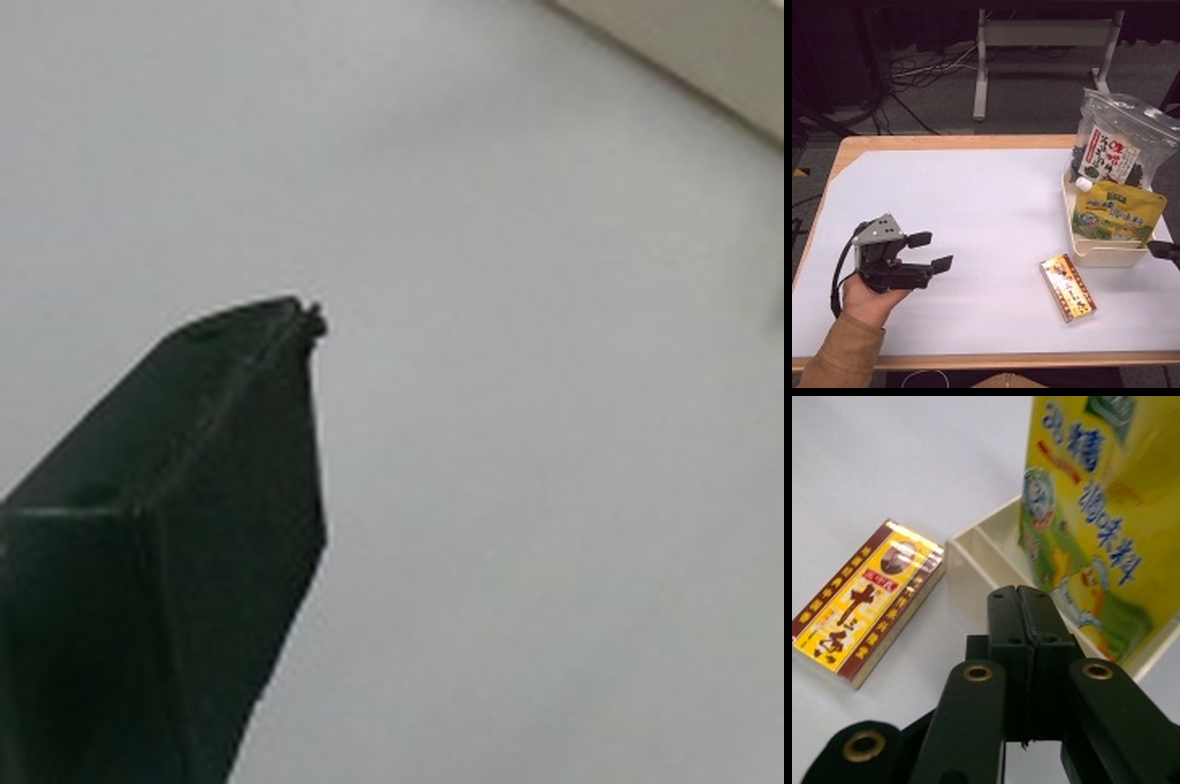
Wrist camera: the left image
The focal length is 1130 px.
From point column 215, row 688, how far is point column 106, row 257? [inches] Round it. 9 inches
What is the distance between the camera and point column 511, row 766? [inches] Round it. 9 inches
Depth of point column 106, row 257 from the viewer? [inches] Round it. 12 inches
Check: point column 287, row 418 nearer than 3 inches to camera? no
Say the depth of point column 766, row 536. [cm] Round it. 26 centimetres
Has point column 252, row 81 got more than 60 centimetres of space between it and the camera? no
